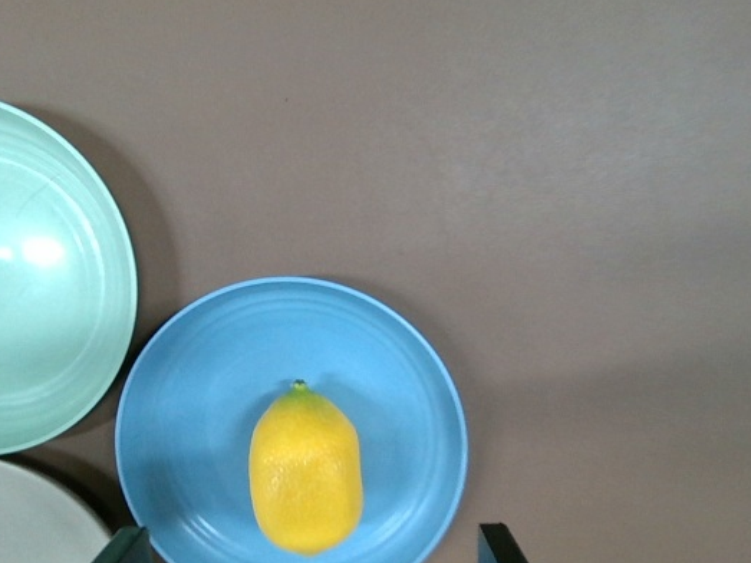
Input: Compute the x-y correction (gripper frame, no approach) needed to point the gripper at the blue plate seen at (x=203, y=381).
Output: left: 2.9 in, up: 0.4 in
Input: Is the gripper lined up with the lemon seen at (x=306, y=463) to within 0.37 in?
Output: no
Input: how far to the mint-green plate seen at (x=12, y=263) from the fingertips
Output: 10.3 in
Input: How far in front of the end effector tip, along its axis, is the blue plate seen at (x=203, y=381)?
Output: 6.4 in
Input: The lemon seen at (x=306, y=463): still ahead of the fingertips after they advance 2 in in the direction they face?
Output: yes
